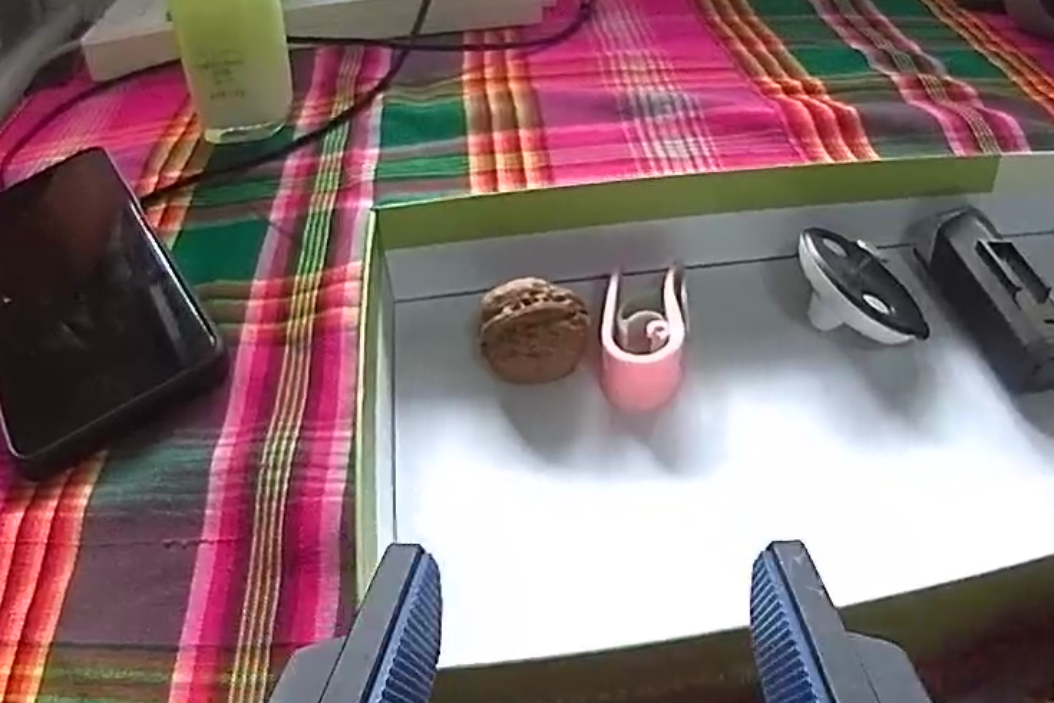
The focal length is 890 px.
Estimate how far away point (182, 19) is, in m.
0.315
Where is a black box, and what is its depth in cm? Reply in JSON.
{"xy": [1004, 300], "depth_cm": 23.7}
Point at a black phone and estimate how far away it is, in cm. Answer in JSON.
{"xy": [86, 307], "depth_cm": 25.5}
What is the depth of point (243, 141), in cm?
35.3
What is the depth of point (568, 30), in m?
0.424
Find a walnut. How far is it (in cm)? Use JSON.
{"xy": [534, 329], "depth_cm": 22.8}
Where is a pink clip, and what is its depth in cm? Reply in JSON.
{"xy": [646, 340], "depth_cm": 24.1}
